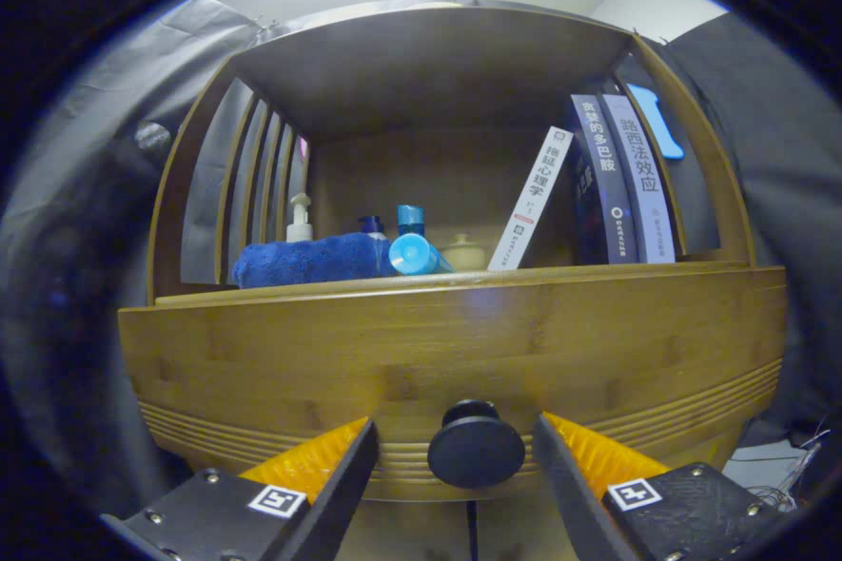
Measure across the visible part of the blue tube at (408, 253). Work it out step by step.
Actual size ≈ 3.9 cm
Edge pixels: (389, 253), (440, 253)
Apparent size = 440 - 389 = 51 px
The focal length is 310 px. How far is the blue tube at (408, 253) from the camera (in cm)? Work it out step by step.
Distance from the camera = focal length * actual size / apparent size = 310 * 3.9 / 51 = 23.7 cm
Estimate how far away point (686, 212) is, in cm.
61.3
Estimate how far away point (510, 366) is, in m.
0.17
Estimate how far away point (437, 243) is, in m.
0.54
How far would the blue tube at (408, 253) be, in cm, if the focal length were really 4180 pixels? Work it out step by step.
Distance from the camera = focal length * actual size / apparent size = 4180 * 3.9 / 51 = 319.6 cm
